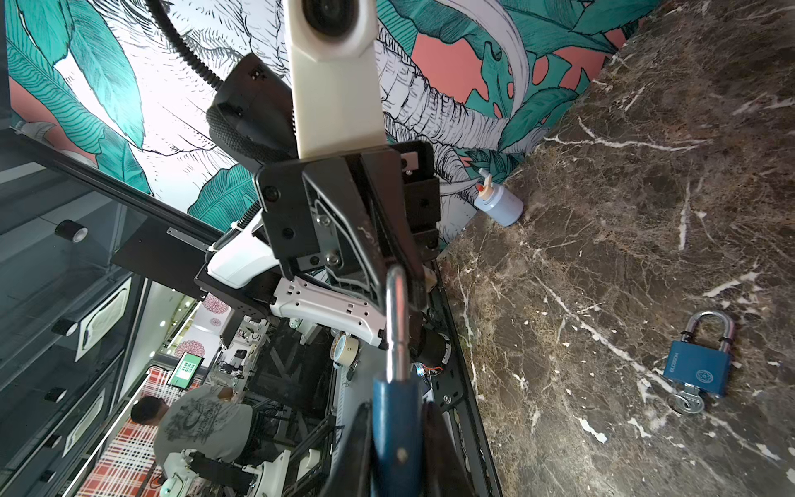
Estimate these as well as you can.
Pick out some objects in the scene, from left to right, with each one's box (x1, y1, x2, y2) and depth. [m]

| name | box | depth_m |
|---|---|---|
| white plastic bottle | [474, 169, 524, 227] | 0.524 |
| small silver key | [672, 384, 705, 414] | 0.247 |

